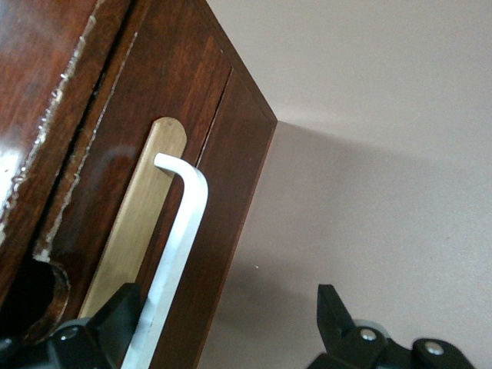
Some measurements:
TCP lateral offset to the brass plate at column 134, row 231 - Left 49 mm
